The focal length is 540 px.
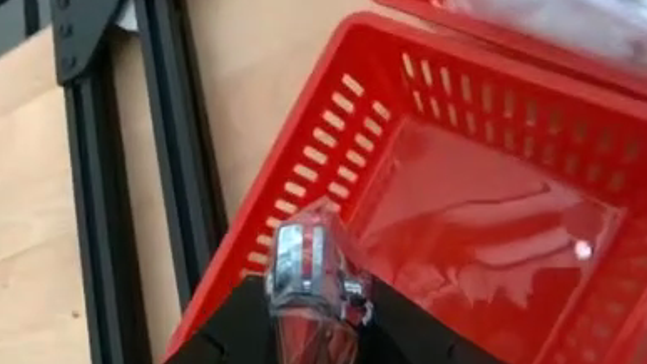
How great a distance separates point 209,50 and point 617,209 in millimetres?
193

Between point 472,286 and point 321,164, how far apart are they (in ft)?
0.229

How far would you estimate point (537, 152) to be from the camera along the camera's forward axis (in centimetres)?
19.5

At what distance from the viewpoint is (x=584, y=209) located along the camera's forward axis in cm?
19.3

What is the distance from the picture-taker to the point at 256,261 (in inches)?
7.58

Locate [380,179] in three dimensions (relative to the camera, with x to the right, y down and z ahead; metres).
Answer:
(0.022, -0.001, 0.223)

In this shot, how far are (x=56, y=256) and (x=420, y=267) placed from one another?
20.6cm

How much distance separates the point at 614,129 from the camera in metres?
0.155

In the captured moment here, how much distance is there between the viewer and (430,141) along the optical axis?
21.8 cm

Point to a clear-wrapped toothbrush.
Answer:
[308,311]

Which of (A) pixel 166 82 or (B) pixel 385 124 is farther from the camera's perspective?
(A) pixel 166 82

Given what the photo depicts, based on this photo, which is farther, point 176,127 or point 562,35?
point 176,127

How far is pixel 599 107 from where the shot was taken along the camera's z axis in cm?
14.6

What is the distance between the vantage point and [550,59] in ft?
0.496

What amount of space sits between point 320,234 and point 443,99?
0.130 metres

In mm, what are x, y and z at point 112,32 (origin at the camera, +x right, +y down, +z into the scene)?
(-119, -85, 296)

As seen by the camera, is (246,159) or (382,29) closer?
(382,29)

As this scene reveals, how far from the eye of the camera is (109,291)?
0.251 meters
